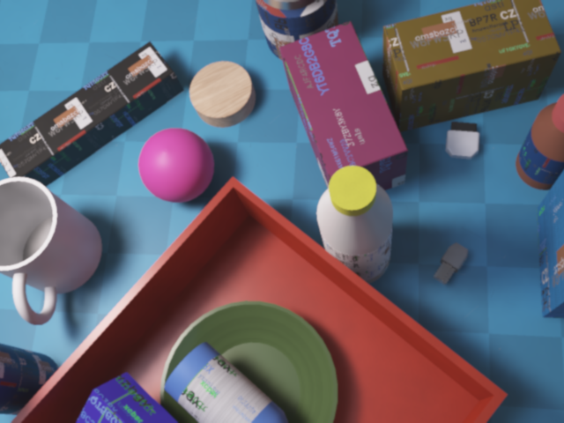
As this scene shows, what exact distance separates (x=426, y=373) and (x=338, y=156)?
0.618 feet

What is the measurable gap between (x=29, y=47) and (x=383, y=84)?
0.374m

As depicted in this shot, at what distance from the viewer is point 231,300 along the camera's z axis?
1.881ft

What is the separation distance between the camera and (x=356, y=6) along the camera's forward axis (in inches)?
25.81

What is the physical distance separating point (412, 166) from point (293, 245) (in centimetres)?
13.4

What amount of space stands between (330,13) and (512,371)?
1.118 feet

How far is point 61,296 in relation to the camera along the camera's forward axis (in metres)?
0.599

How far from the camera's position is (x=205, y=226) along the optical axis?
0.536 m

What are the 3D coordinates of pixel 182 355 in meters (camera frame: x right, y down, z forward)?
(-0.082, 0.119, 0.544)

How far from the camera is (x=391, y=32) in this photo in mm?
549

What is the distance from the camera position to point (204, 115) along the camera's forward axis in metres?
0.617

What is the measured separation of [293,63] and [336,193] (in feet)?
0.597

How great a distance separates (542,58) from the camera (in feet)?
1.728

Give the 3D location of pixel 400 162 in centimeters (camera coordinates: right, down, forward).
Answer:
(9.7, -4.0, 53.9)

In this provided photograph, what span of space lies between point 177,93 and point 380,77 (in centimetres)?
19.8

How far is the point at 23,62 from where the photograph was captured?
2.261ft

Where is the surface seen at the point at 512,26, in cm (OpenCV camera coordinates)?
(18.7, -15.0, 53.5)

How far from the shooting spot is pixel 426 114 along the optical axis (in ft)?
1.905
